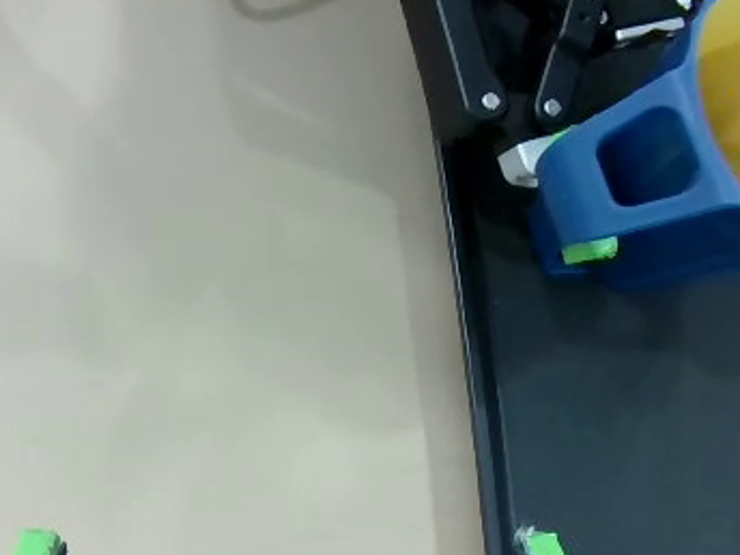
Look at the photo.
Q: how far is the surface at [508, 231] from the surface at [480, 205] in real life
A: 14 millimetres
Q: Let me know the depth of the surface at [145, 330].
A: 248 millimetres
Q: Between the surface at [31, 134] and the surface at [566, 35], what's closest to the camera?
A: the surface at [566, 35]
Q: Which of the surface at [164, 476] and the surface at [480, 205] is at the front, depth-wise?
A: the surface at [164, 476]
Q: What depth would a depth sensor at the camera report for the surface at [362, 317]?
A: 265 millimetres
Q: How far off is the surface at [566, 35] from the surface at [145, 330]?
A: 161 millimetres
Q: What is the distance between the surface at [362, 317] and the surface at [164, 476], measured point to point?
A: 85 millimetres
